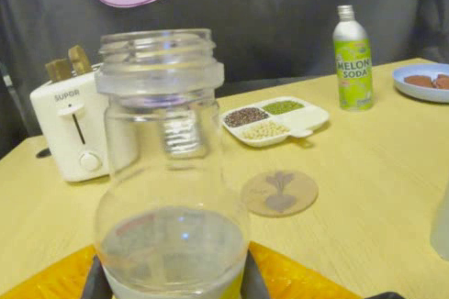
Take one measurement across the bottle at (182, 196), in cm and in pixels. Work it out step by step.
Physical size: about 4.9 cm
Edges: (103, 196), (237, 196)
Apparent size = 237 - 103 = 134 px
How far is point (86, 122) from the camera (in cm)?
39.9
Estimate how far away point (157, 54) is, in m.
0.08
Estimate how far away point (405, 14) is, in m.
0.68
